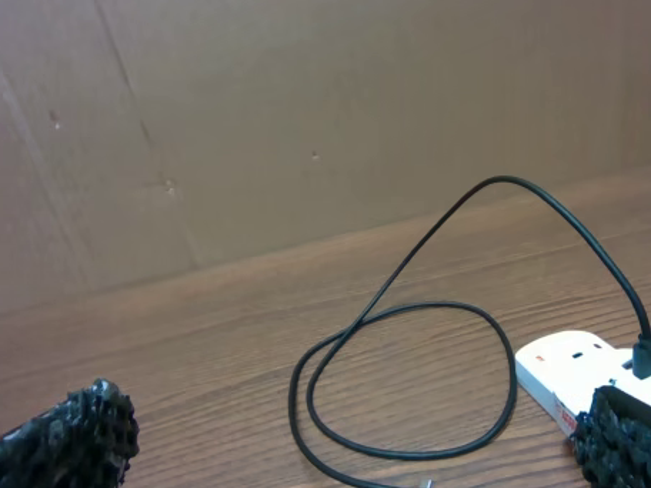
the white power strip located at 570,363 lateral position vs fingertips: Right by 14 cm
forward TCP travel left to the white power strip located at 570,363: 18 cm
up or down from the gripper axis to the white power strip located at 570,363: Down
